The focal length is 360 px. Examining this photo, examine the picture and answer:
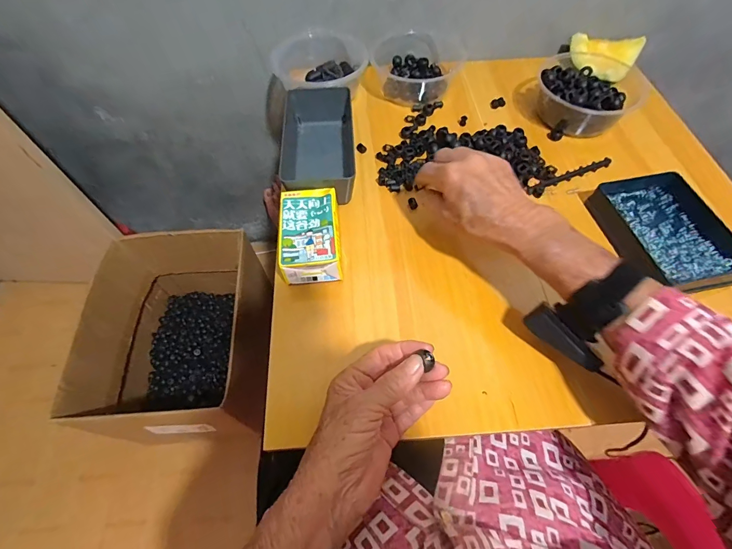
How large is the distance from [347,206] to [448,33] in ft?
1.209

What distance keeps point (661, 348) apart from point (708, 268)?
0.230 metres

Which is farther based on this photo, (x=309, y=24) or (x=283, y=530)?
(x=309, y=24)

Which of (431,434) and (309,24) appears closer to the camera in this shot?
(431,434)

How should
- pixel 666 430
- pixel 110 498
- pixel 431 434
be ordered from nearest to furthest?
pixel 666 430
pixel 431 434
pixel 110 498

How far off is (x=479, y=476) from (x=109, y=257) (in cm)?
77.1

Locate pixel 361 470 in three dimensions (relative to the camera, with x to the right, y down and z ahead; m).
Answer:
(-0.003, 0.136, 0.253)

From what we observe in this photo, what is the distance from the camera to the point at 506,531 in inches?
10.03

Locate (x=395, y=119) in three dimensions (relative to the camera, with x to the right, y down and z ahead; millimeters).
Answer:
(46, -237, 556)

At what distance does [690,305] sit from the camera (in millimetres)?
264

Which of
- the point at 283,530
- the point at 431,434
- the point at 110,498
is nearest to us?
the point at 283,530

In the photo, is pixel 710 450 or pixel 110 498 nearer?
pixel 710 450

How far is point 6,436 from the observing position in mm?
814

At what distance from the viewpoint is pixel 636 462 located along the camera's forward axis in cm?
33.7

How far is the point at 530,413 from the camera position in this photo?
1.106ft

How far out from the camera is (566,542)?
10.12 inches

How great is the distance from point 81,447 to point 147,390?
0.164m

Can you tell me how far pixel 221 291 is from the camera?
96.7cm

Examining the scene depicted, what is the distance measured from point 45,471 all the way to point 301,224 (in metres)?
0.852

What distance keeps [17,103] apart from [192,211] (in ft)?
1.230

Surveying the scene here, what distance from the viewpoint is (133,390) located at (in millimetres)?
812

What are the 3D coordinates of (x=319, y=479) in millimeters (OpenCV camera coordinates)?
(-31, 135, 240)

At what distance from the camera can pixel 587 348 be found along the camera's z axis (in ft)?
1.047
